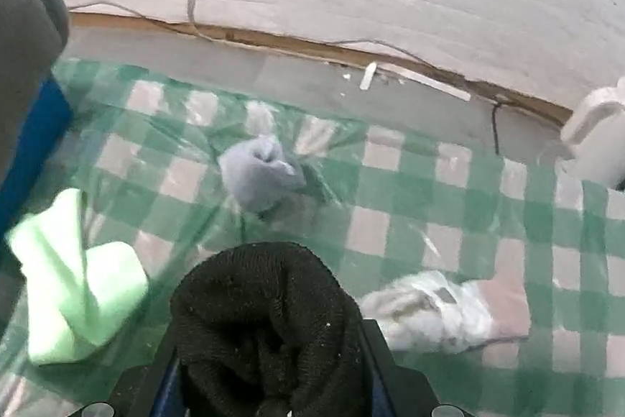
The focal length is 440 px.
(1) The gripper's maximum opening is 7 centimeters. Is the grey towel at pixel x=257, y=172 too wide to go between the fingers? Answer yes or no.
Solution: no
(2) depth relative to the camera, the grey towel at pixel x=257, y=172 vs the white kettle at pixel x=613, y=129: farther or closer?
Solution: closer
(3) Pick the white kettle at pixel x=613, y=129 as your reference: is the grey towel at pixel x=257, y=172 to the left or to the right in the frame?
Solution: left
